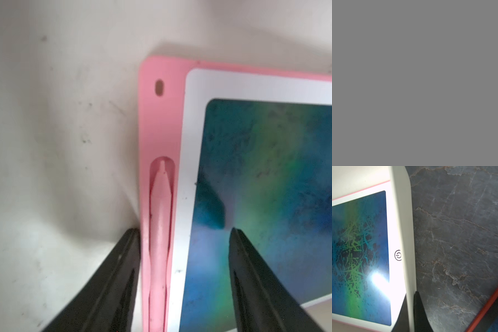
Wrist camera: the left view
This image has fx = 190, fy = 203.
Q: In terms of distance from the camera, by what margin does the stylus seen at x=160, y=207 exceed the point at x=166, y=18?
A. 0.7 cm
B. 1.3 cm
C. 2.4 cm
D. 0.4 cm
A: C.
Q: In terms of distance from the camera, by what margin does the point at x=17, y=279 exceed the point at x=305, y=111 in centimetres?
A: 2.3 cm
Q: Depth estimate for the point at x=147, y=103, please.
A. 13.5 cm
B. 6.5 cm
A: B.
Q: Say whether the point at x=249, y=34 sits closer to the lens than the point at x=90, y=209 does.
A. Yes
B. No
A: A.
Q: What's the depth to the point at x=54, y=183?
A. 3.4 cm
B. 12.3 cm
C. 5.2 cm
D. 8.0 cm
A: D.
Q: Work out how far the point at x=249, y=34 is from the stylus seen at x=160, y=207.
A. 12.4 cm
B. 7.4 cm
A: B.
